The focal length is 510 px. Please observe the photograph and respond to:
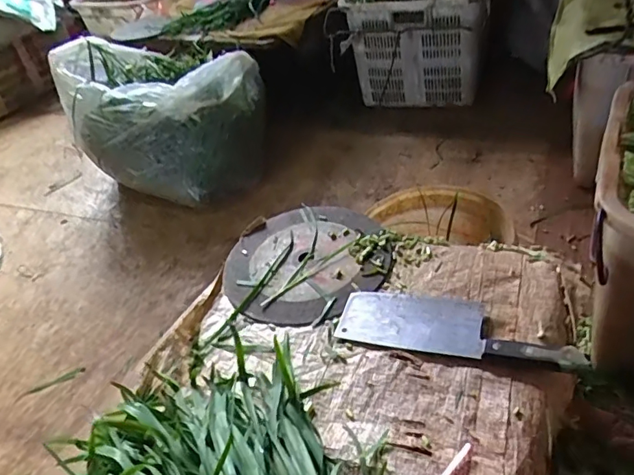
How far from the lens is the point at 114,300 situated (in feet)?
3.973

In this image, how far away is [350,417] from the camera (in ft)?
1.820

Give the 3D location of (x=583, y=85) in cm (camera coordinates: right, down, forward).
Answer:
(56.5, -32.4, 104.2)

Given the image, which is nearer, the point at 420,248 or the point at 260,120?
the point at 420,248

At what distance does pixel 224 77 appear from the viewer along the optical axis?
1.416m

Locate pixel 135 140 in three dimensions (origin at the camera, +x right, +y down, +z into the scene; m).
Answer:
(-0.480, -0.258, 1.381)

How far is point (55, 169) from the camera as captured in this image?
177.1 centimetres

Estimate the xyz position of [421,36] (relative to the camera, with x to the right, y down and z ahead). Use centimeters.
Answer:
(31.3, -60.0, 149.2)

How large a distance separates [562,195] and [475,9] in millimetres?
559

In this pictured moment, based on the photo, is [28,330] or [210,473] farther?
[28,330]

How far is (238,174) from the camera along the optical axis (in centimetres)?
147.5

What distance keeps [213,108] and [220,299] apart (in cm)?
76.0

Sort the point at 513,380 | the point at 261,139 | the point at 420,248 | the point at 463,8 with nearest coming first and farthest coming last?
1. the point at 513,380
2. the point at 420,248
3. the point at 463,8
4. the point at 261,139

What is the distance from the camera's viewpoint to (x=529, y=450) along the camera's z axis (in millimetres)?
490

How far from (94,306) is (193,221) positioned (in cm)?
33.1

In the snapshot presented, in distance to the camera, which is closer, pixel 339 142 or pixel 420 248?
pixel 420 248

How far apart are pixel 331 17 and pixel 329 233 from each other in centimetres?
98.4

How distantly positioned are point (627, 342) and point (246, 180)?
105.7 centimetres

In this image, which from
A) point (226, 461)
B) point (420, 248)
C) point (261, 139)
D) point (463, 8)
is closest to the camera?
point (226, 461)

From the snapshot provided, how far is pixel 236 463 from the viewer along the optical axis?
444 millimetres

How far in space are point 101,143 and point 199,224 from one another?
0.350 m

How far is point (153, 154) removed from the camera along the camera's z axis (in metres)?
1.371

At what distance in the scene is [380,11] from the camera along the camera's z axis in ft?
4.790
